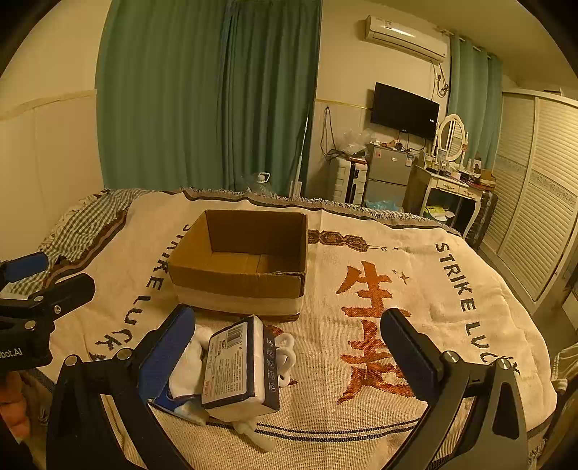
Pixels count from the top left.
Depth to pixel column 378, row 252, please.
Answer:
533 mm.
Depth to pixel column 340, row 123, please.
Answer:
1906 mm.
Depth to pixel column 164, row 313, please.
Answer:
351 mm.
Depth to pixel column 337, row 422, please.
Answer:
204 mm.
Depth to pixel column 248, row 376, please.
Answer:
189 mm.
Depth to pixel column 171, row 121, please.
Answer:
1169 mm.
